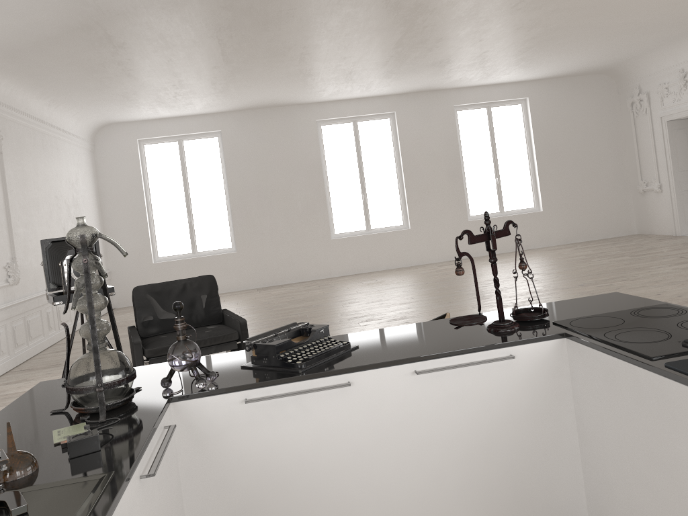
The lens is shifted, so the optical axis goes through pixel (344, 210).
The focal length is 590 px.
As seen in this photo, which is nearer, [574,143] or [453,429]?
[453,429]

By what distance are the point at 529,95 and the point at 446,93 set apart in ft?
6.46

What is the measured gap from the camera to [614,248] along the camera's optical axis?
1176 cm

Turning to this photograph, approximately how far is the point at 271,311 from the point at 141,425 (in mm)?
7608

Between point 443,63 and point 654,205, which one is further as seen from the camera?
point 654,205

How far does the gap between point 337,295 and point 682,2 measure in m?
6.90

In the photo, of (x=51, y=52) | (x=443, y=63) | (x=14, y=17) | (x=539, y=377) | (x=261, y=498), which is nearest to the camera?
(x=261, y=498)

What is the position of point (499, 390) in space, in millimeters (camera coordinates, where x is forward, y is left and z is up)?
(2196, -575, -664)

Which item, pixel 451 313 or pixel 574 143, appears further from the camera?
pixel 574 143

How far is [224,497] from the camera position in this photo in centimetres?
206

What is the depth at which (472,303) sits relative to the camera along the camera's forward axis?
7.83m

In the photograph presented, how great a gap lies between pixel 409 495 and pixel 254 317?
6.99m

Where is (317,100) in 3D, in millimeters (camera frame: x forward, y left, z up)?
(12678, 566, 2349)

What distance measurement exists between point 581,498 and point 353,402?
952 millimetres

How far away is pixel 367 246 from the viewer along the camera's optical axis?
13.1 m

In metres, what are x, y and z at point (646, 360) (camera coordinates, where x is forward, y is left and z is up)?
(1.78, -0.91, -0.45)

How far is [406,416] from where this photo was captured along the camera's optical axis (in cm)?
215

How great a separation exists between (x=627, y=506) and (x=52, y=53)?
764 centimetres

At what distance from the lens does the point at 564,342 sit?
2.23m

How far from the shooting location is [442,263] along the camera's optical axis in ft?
42.7

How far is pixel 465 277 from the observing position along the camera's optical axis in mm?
10370

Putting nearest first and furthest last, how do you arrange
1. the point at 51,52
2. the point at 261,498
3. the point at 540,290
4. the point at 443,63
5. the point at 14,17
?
the point at 261,498 < the point at 14,17 < the point at 51,52 < the point at 540,290 < the point at 443,63

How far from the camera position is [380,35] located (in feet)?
27.6
